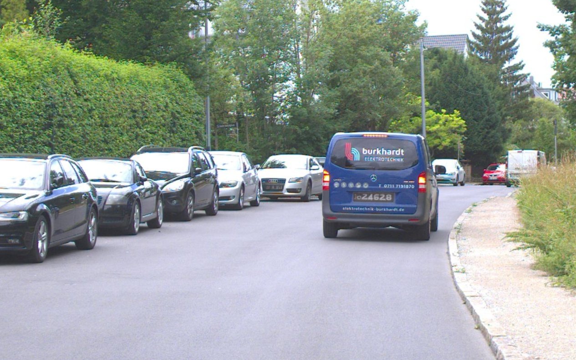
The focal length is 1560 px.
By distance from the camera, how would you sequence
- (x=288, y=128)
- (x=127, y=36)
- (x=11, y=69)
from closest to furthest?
(x=11, y=69) → (x=127, y=36) → (x=288, y=128)

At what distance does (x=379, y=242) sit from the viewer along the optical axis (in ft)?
87.1

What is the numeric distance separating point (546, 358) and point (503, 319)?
2.43 meters

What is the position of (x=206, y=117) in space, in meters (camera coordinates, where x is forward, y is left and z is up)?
(47.21, 2.48, 1.88)

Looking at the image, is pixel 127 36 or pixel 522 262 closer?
pixel 522 262

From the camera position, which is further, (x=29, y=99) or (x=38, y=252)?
(x=29, y=99)

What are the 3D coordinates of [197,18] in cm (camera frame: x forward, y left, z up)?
(4816, 280, 496)

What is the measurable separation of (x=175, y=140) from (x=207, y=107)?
13.1ft

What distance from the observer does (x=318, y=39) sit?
77.0 metres

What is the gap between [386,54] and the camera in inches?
3071

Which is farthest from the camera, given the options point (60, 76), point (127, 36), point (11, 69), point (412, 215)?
point (127, 36)

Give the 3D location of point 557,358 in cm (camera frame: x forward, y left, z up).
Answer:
(1125, -194, -128)

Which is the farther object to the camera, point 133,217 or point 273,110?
point 273,110

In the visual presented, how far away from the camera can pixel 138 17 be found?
49.2 metres

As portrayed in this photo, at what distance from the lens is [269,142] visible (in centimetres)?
7473

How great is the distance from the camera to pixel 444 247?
26.0m

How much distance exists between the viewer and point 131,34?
48.0m

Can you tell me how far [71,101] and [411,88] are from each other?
1822 inches

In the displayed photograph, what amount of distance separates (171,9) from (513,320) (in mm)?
35111

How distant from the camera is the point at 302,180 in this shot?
148ft

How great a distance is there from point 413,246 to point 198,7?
23.3m

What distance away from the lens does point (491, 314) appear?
46.7 ft

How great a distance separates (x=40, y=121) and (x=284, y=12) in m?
42.4
